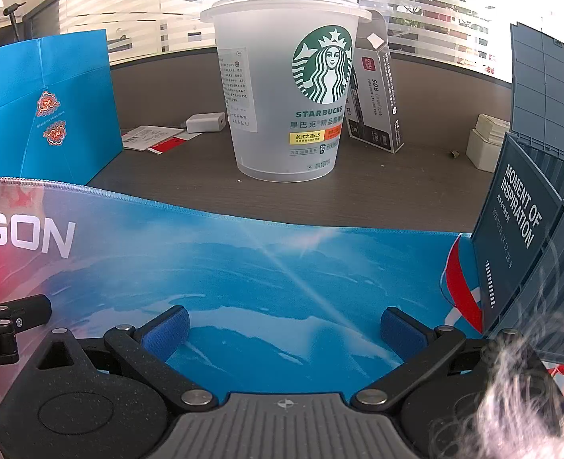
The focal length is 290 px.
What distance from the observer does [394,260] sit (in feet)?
0.649

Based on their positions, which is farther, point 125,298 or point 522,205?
point 125,298

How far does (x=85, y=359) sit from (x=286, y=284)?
131mm

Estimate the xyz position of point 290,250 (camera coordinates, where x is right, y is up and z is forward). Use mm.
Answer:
(6, -14, 207)

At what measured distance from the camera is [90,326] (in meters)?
0.149

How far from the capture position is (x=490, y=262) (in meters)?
0.160

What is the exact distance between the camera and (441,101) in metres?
0.357

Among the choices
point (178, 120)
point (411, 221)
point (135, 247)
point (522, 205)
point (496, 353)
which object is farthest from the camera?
point (178, 120)

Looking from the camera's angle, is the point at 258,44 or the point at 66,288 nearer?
the point at 66,288

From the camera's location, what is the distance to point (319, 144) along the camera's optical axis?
27.8cm

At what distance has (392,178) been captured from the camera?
12.16 inches

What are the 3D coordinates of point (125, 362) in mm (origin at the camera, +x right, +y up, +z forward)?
(-43, -36, 67)

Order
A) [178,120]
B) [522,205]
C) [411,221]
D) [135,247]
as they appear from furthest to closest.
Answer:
1. [178,120]
2. [411,221]
3. [135,247]
4. [522,205]

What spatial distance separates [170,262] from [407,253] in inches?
6.61

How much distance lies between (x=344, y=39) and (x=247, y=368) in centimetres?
26.0

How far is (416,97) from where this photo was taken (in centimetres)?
36.5

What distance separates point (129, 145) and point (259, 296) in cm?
36.9

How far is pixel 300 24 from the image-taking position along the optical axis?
195 mm

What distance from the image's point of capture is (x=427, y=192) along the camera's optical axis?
28.5cm

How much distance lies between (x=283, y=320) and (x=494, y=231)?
0.151m

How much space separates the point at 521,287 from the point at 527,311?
0.017 meters

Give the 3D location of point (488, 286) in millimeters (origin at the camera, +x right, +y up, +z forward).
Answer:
(130, -35, 152)

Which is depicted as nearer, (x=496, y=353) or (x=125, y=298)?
(x=496, y=353)
